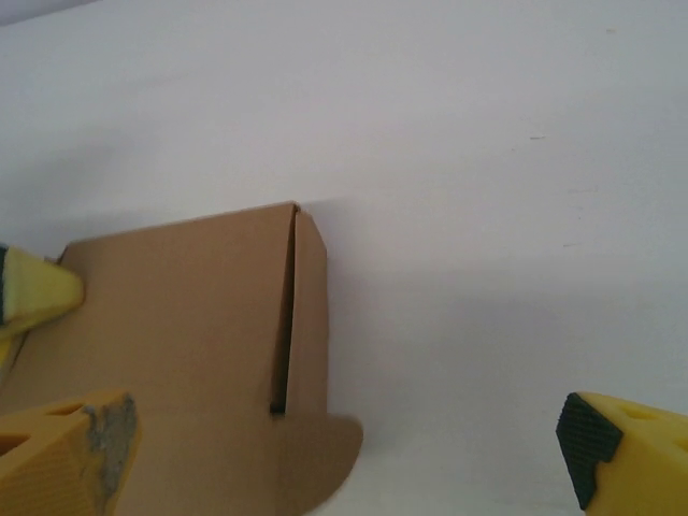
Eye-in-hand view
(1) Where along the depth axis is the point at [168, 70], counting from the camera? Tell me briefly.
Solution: Somewhere near 39.1 centimetres.
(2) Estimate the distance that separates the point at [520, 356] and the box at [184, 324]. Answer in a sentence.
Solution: It comes to 15.4 centimetres.
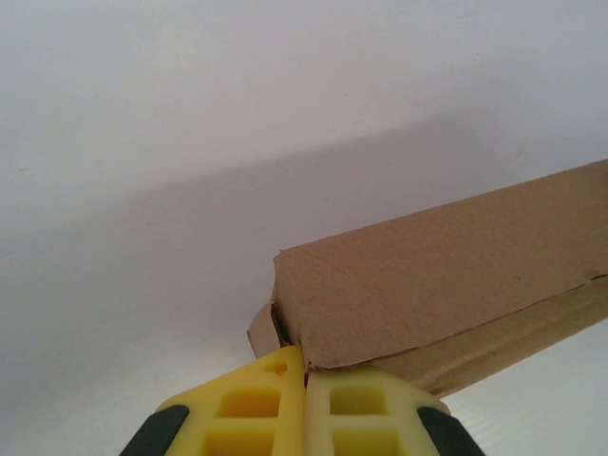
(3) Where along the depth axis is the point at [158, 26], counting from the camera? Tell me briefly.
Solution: Somewhere near 21.7 centimetres.
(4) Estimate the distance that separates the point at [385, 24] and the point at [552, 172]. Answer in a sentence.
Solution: It comes to 15.7 centimetres.
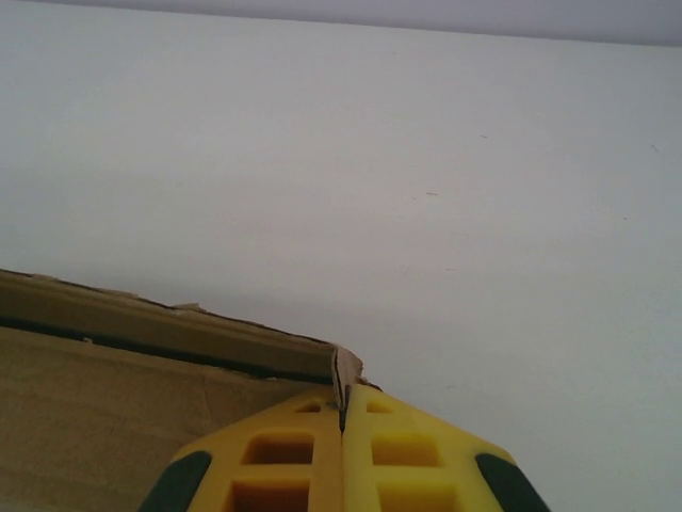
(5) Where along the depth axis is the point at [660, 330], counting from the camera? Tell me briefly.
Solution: Somewhere near 25.1 centimetres.
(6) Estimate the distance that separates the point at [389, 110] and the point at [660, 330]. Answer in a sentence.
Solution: It comes to 27.9 centimetres.
